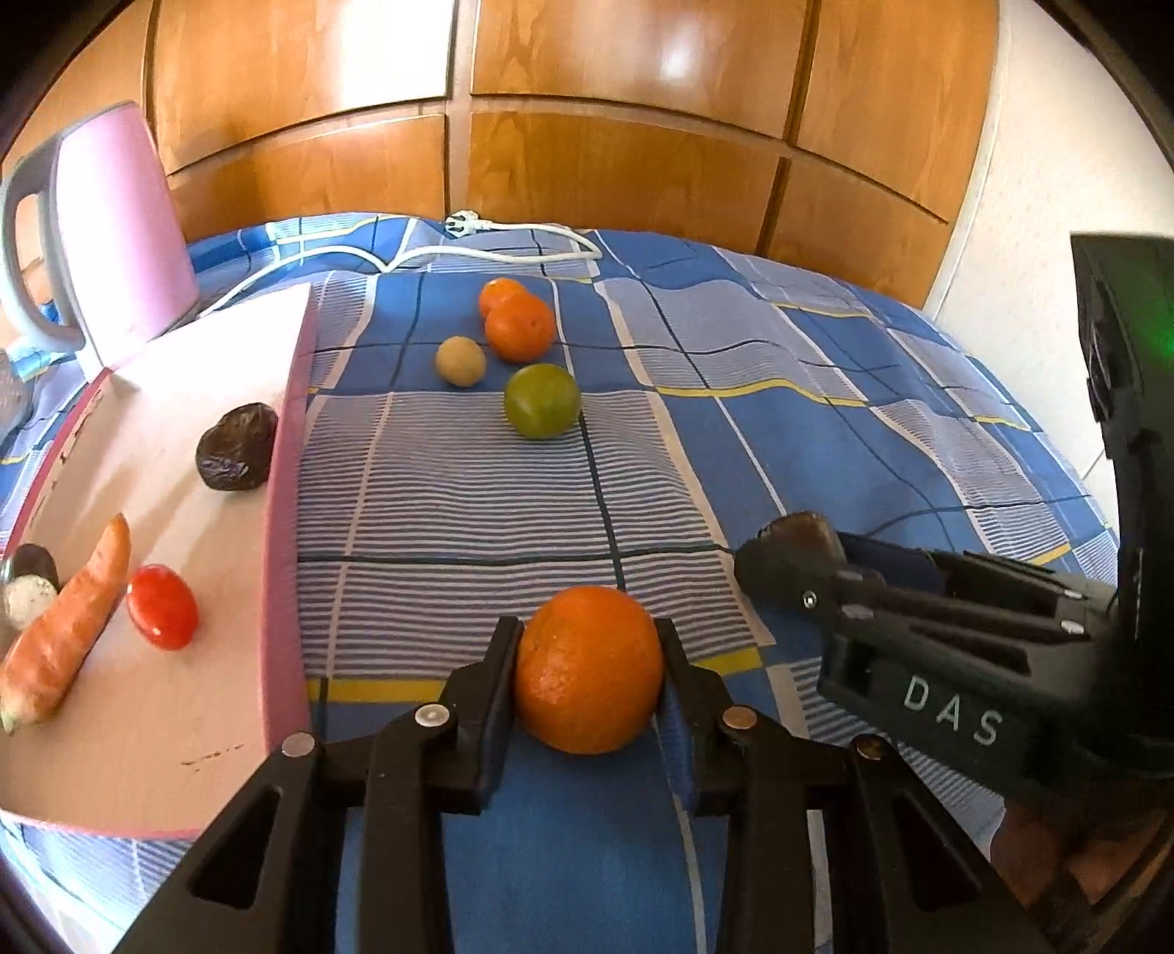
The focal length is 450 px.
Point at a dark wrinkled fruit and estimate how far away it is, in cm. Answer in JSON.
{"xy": [234, 452], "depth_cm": 13.5}
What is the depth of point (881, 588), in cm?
8.4
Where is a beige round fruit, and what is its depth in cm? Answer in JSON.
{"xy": [458, 359], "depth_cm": 20.8}
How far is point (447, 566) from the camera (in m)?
0.144
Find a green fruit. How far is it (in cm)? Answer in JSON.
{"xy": [544, 398], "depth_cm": 17.9}
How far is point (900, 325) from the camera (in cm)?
41.8
